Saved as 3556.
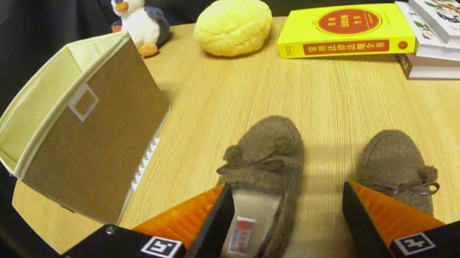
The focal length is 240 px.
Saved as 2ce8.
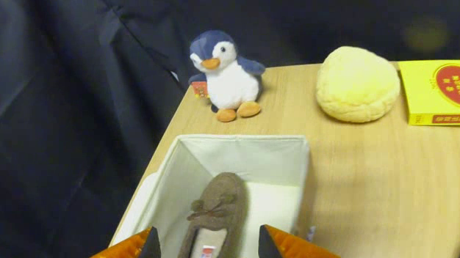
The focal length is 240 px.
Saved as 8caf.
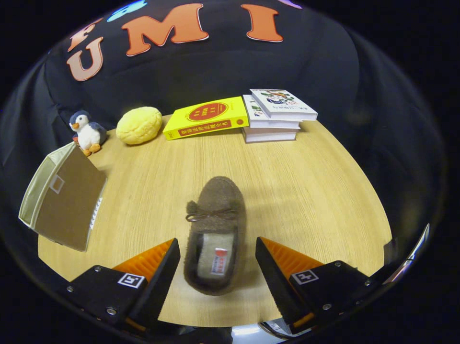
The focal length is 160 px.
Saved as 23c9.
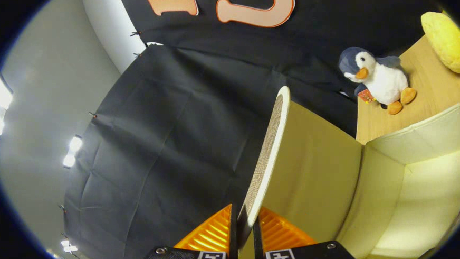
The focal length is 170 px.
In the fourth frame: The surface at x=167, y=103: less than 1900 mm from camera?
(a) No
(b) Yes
b
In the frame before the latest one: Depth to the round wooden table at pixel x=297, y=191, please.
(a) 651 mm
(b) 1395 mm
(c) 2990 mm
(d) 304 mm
d
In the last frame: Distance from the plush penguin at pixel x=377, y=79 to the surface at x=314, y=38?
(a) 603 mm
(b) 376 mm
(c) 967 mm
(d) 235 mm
b
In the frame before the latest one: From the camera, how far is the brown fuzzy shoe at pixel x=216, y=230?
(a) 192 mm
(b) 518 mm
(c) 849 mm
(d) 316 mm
a
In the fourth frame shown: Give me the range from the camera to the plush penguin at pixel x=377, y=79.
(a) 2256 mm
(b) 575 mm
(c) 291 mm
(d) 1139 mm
c
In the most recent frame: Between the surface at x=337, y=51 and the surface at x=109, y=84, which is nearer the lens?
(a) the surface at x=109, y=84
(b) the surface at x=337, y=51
b
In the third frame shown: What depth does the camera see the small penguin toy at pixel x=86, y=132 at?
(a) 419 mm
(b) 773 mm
a
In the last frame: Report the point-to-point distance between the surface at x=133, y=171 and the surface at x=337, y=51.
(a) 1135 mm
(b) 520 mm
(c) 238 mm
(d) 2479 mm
a
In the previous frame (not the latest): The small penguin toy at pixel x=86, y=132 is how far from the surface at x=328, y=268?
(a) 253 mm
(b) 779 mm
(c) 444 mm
b
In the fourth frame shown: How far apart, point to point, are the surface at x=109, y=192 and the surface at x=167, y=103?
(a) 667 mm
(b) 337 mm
a
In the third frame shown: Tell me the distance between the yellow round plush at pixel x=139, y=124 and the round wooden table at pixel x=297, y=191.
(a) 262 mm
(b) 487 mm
b
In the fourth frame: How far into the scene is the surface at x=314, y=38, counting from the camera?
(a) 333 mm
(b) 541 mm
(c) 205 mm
b
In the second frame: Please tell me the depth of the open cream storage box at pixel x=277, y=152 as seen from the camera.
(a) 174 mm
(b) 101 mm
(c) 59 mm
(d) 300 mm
d
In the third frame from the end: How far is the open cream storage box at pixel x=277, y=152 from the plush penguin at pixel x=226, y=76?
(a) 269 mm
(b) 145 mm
a
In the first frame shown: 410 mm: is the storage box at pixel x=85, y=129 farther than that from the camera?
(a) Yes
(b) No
b
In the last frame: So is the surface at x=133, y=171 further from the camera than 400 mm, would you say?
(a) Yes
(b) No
a
